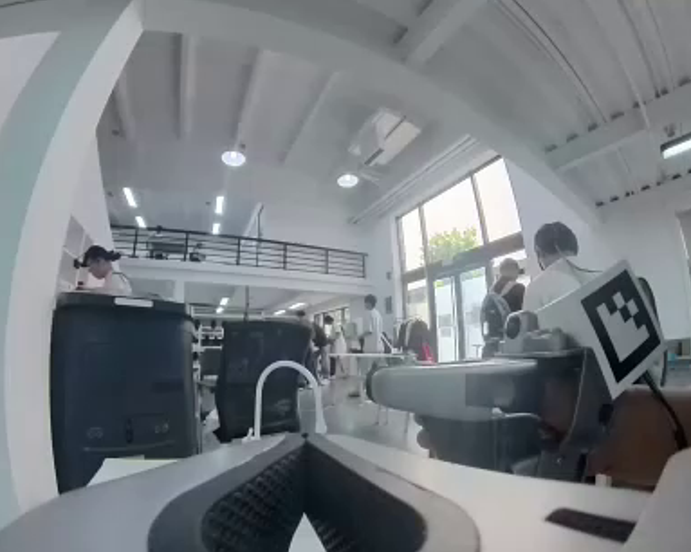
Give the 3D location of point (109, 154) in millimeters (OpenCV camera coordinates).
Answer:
(-5200, -2906, 4521)

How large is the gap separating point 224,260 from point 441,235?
15.723 ft

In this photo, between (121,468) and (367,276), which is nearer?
(121,468)

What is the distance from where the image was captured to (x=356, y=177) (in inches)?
247.88

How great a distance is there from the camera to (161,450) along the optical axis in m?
0.73

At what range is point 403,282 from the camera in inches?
256.16

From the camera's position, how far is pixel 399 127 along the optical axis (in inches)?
197.85

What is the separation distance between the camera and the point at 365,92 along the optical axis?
4.51m

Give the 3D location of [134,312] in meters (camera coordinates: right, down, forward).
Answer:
(-0.732, 0.124, 0.773)

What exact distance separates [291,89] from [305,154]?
1.66 m

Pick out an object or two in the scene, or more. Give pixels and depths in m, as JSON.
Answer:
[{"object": "faucet", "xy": [260, 383], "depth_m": 0.711}]

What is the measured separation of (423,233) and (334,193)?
2525 millimetres

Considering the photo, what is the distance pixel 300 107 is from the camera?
4879 mm

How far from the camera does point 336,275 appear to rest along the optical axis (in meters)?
6.94

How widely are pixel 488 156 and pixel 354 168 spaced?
3006mm

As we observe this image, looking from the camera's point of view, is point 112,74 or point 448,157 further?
point 448,157

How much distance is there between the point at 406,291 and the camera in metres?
6.40

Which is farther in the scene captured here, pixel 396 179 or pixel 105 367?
pixel 396 179
